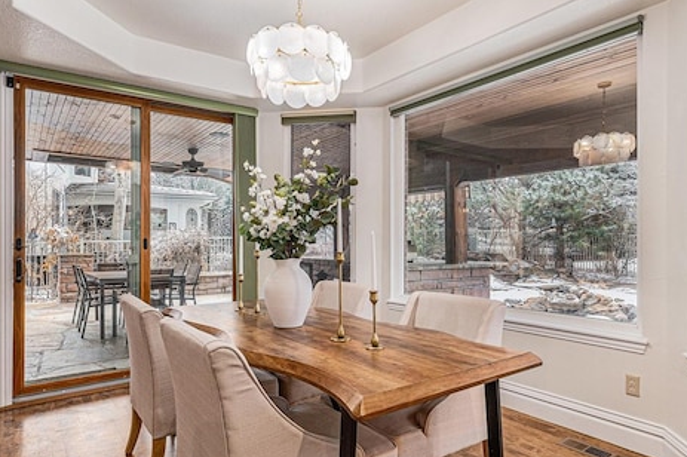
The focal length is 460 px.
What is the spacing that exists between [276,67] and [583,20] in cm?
172

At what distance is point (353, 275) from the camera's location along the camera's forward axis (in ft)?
13.8

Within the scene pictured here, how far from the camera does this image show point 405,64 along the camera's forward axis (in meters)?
3.45

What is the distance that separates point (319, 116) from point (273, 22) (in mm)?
1134

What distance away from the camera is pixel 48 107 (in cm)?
349

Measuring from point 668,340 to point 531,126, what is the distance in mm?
1600

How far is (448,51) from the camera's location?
310cm

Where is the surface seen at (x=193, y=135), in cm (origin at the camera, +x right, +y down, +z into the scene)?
(-135, -83, 423)

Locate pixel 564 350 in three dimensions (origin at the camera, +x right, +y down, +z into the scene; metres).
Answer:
(1.36, 0.75, 2.71)

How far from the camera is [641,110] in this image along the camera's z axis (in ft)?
8.00

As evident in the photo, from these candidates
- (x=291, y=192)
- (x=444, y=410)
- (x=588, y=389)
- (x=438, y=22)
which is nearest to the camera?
(x=444, y=410)

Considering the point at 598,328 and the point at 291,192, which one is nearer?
the point at 291,192

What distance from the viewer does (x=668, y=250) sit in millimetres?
2259

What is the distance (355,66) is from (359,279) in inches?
72.5

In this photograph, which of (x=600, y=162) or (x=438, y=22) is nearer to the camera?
(x=600, y=162)

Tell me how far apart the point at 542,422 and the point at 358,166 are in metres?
2.55

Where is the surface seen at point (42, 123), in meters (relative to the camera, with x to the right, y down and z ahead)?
(-2.20, -0.76, 3.48)

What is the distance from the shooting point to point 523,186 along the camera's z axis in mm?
3144

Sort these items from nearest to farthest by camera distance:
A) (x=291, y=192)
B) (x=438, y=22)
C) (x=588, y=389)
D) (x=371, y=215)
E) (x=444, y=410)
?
(x=444, y=410) < (x=291, y=192) < (x=588, y=389) < (x=438, y=22) < (x=371, y=215)

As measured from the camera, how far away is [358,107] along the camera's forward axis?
422cm

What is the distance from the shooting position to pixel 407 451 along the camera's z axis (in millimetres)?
1624

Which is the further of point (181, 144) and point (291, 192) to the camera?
point (181, 144)

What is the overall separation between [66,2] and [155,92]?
3.28ft
